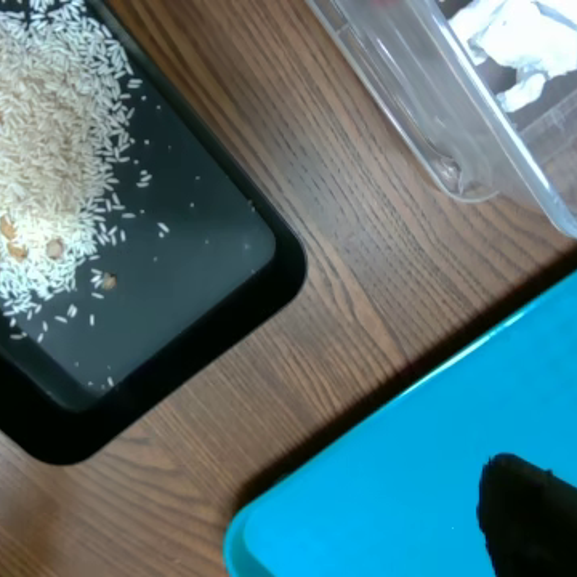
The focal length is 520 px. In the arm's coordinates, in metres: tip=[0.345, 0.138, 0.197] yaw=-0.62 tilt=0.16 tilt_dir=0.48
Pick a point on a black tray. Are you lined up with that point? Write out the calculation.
Black tray: pixel (209, 279)
Spot straight below the gripper: (208, 238)
Error right in the image ~ 0.000 m
Error up in the image ~ -0.024 m
Image right, in the arm's axes = (cos(yaw), sin(yaw)) = (cos(-0.62), sin(-0.62)) = (0.814, -0.581)
Image up, in the arm's axes = (-sin(yaw), cos(yaw)) = (0.581, 0.814)
Move = error right * image right + error up * image up = 0.000 * (0.814, -0.581) + (-0.024) * (0.581, 0.814) = (-0.014, -0.020) m
Goal = tip + move = (0.345, 0.138) + (-0.014, -0.020) = (0.331, 0.118) m
Length of the move = sqrt((-0.014)**2 + (-0.020)**2) = 0.024 m
Lined up (within 0.02 m)? 0.024 >= 0.02, so no
